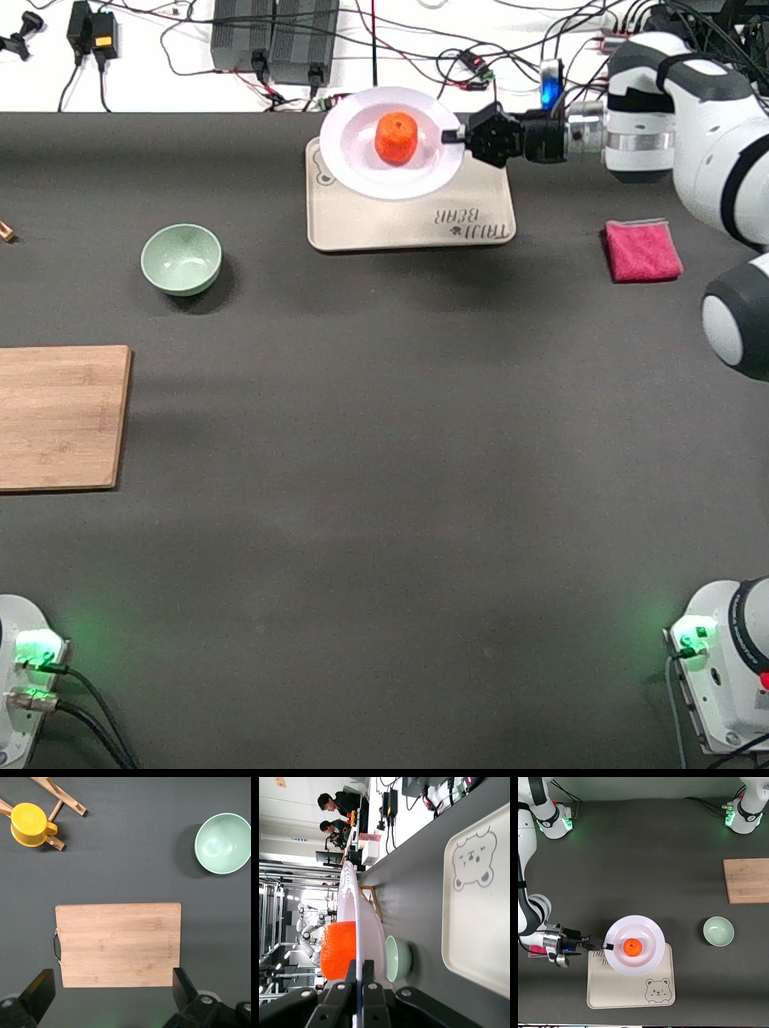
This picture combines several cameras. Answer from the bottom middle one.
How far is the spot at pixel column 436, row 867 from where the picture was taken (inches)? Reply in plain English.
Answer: Somewhere near 19.7 inches.
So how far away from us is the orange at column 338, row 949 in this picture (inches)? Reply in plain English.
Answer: That's 7.3 inches.
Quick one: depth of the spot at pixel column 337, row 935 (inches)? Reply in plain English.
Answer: 7.7 inches, roughly.
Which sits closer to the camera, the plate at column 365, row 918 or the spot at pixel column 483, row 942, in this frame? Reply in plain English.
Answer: It's the plate at column 365, row 918.
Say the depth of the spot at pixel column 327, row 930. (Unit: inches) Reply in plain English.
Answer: Maybe 8.1 inches.
